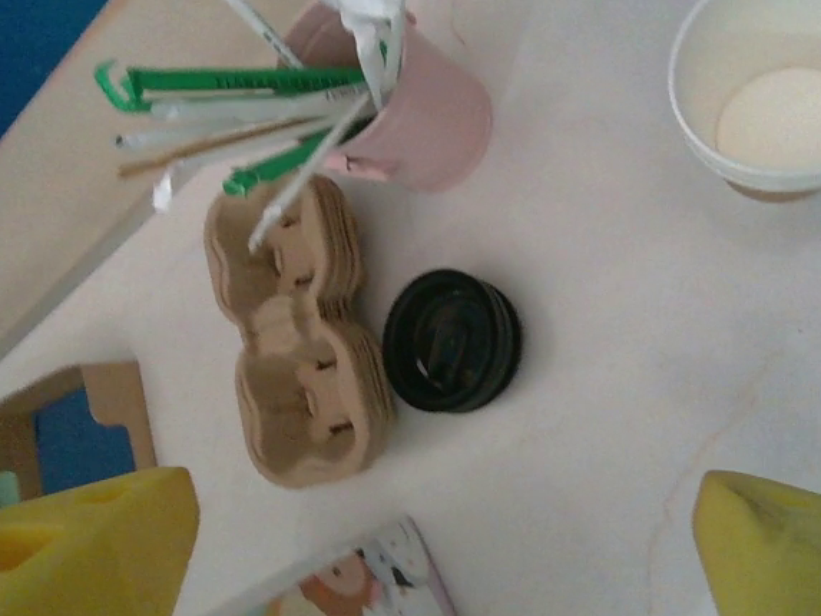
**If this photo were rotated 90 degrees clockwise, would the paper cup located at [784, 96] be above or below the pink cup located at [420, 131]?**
below

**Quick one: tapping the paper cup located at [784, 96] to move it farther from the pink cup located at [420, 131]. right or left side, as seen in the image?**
left

